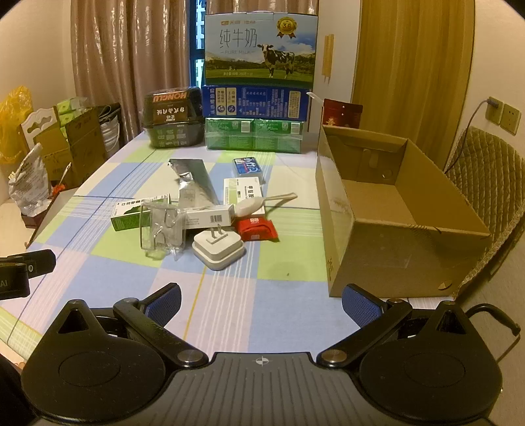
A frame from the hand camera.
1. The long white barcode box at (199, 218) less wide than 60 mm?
Yep.
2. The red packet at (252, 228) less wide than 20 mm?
Nope.
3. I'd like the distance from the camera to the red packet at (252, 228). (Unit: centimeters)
I'd say 38.8 cm.
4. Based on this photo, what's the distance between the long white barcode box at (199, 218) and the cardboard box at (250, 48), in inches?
The distance is about 17.2 in.
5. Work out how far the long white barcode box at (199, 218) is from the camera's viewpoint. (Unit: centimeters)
The depth is 36.5 cm.
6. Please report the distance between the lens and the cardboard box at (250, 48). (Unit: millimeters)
Looks like 477 mm.
